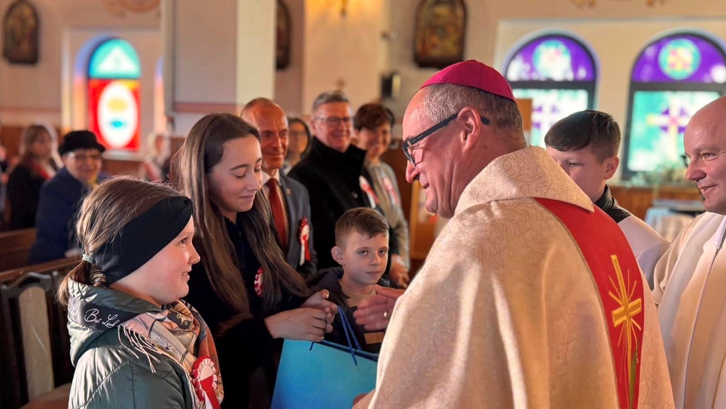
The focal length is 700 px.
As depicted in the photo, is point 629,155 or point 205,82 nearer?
point 205,82

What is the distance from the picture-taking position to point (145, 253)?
169 cm

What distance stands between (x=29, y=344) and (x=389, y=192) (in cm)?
237

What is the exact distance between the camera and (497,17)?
33.1 ft

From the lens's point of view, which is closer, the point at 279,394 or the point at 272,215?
the point at 279,394

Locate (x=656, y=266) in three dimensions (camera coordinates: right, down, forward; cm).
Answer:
(99, 21, 246)

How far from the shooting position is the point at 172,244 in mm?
1721

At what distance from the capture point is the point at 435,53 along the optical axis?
10.3m

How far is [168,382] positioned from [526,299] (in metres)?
0.84

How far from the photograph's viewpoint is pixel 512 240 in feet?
4.66

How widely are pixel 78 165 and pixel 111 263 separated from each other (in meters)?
2.87

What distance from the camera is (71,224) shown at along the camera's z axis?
4099 mm

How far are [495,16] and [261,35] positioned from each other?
465 cm

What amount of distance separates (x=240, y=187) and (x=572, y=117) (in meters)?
1.20

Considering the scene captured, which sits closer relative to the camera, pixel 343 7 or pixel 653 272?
pixel 653 272

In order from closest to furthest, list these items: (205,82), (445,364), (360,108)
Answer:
(445,364), (360,108), (205,82)

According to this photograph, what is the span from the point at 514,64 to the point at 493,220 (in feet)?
31.1

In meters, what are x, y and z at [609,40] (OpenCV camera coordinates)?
(3.37, -2.24, 9.95)

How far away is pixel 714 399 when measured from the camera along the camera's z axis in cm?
207

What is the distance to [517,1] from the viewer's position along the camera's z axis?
10.0 metres

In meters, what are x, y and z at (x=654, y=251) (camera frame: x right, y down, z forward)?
(1.01, 0.16, 2.53)

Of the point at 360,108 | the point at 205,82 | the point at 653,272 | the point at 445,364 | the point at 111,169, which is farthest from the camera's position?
the point at 111,169

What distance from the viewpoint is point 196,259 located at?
180cm
